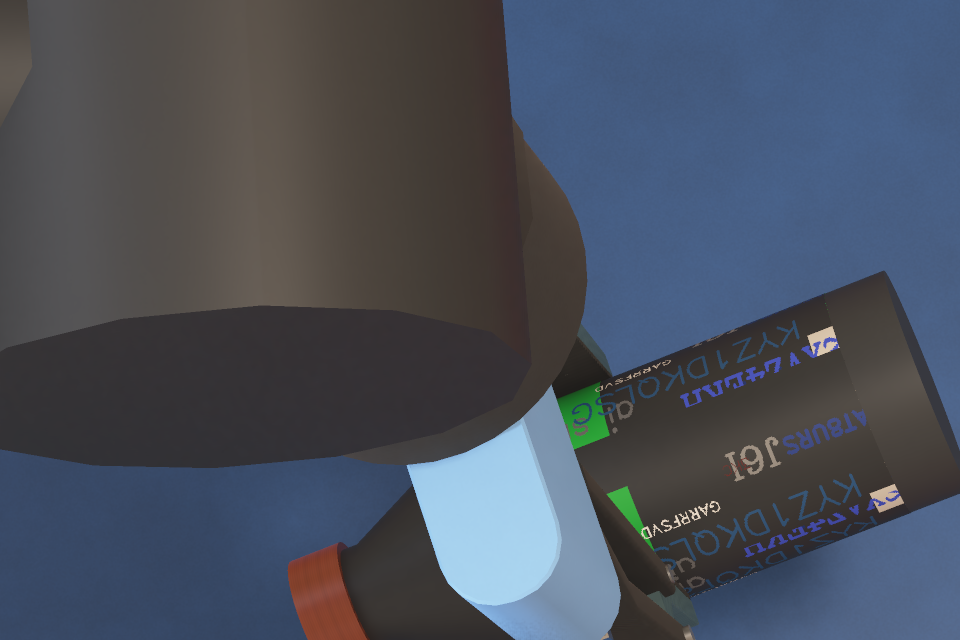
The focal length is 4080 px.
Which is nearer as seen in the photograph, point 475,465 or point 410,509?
point 475,465

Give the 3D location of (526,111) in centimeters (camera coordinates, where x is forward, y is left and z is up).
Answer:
(121.5, -1.4, 6.2)

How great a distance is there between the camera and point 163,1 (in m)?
0.648

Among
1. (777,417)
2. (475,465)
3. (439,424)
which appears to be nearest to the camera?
(439,424)

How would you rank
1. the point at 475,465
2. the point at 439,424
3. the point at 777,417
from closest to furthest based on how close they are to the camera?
the point at 439,424 → the point at 475,465 → the point at 777,417

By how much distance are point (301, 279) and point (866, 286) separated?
13.55 inches

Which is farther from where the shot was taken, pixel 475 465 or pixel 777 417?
pixel 777 417

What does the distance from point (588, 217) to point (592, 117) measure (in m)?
0.031

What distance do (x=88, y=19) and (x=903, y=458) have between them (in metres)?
0.346

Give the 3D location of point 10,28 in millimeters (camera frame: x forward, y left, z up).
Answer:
(656, 75, 47)

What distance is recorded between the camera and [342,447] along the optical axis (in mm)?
720

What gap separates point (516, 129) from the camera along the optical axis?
74.9 cm

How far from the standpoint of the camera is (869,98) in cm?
120.8

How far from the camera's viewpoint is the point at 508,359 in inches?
26.49

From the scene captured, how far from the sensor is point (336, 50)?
651 millimetres

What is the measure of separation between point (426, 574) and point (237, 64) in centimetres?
33.8

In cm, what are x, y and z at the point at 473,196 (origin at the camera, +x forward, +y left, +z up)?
(66.2, 0.1, 2.0)

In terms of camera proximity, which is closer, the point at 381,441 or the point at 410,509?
the point at 381,441

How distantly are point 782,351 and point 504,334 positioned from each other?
0.973 ft

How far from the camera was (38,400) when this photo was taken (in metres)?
0.676

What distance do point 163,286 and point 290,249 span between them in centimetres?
2.1

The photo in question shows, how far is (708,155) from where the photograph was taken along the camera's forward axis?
120.7 cm

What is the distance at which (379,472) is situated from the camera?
118.8 centimetres
